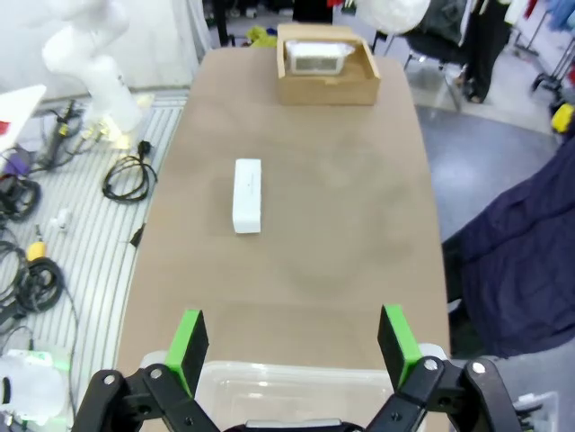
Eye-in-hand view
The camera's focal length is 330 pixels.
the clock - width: 0.049 metres.
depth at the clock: 0.574 metres.
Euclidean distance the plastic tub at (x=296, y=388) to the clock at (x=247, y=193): 0.344 metres.
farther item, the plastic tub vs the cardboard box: The cardboard box.
